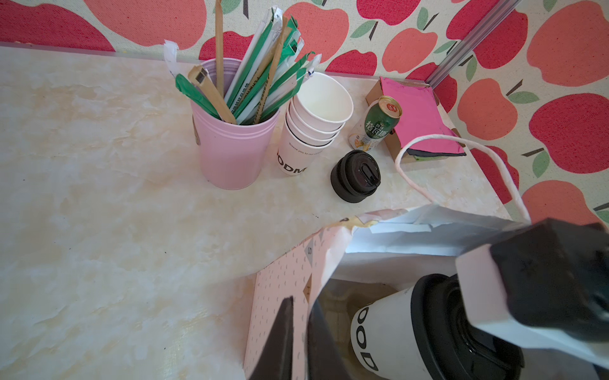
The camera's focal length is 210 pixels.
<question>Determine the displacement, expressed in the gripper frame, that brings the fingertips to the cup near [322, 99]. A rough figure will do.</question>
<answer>4 centimetres right, 5 centimetres up and 29 centimetres forward</answer>
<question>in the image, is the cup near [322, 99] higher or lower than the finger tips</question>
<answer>Higher</answer>
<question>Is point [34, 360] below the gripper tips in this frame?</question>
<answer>Yes</answer>
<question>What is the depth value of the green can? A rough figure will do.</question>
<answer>Approximately 42 centimetres</answer>
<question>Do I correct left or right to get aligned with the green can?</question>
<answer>Right</answer>
